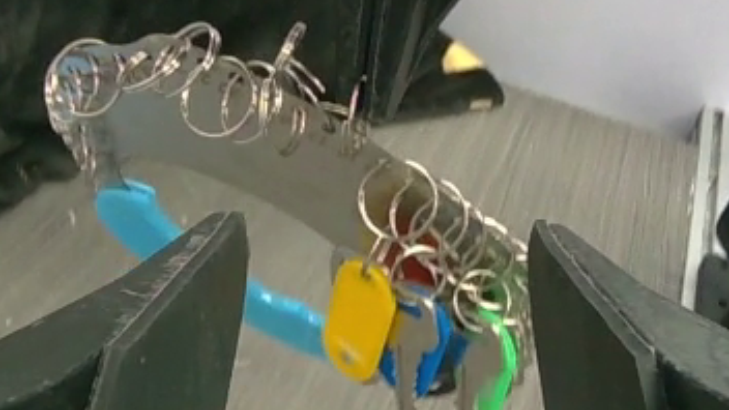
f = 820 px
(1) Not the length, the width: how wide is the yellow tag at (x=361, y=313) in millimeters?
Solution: 19 mm
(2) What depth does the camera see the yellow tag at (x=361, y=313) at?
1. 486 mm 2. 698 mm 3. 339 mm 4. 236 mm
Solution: 4.
